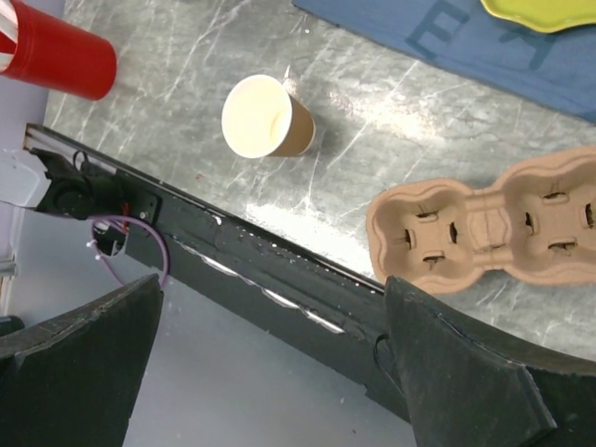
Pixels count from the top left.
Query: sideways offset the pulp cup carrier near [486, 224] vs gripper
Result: Something like 7 inches to the right.
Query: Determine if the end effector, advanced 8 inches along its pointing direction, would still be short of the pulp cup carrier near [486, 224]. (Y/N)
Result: N
